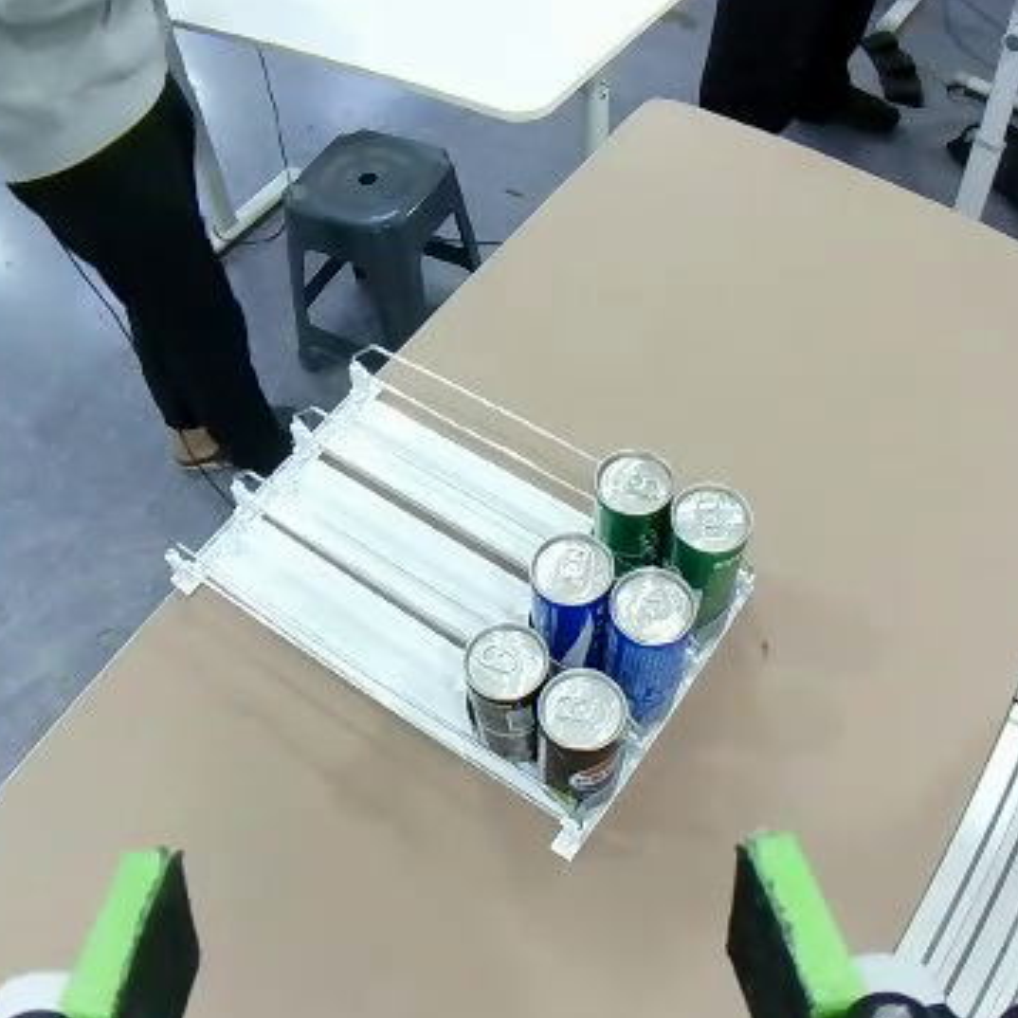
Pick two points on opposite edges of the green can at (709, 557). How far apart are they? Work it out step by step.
Real size ~ 4.7 cm
Edge pixels: (669, 555), (743, 559)
Apparent size = sqrt((743 - 669)**2 + (559 - 555)**2) = 74 px
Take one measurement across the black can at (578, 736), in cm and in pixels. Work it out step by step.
Real size ~ 4.8 cm
Edge pixels: (541, 736), (624, 736)
Apparent size = 624 - 541 = 83 px
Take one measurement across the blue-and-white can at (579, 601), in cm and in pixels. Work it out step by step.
Real size ~ 4.5 cm
Edge pixels: (533, 601), (607, 601)
Apparent size = 607 - 533 = 74 px
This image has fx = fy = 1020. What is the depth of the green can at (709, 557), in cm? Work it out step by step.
Depth = focal length * real size / apparent size = 1020 * 4.7 / 74 = 64.8 cm
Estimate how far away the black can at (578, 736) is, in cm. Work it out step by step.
Depth = focal length * real size / apparent size = 1020 * 4.8 / 83 = 59.0 cm
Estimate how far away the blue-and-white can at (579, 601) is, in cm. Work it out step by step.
Depth = focal length * real size / apparent size = 1020 * 4.5 / 74 = 62.0 cm
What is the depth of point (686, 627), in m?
0.59
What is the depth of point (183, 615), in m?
0.78
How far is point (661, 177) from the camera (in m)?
1.01
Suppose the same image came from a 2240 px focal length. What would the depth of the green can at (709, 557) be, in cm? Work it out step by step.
Depth = focal length * real size / apparent size = 2240 * 4.7 / 74 = 142.3 cm
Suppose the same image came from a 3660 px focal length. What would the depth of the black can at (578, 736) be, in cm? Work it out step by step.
Depth = focal length * real size / apparent size = 3660 * 4.8 / 83 = 211.7 cm
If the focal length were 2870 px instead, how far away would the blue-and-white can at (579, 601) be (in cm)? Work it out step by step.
Depth = focal length * real size / apparent size = 2870 * 4.5 / 74 = 174.5 cm
